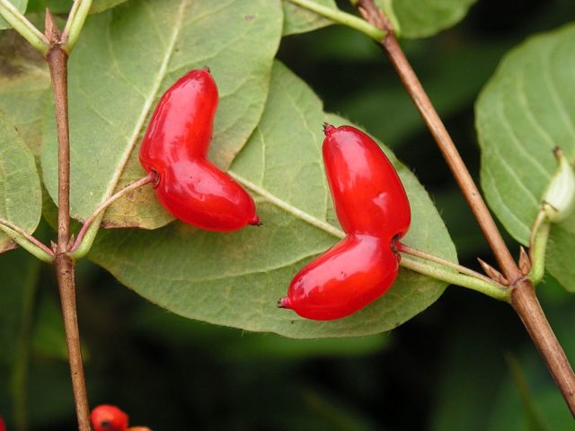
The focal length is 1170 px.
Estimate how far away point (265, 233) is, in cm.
14.9
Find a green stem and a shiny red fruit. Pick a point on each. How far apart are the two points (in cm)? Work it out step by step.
Green stem: pixel (457, 278), depth ≈ 14.4 cm
Shiny red fruit: pixel (362, 227), depth ≈ 13.8 cm
Offset across the image ≈ 1.4 cm
Depth offset = 14.4 - 13.8 = 0.6 cm
Total distance = sqrt(offset across the image^2 + depth offset^2) = sqrt(1.4^2 + 0.6^2) = 1.5 cm
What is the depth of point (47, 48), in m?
0.142
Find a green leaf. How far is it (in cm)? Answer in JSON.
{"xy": [272, 246], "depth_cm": 14.9}
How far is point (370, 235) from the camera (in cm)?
13.8
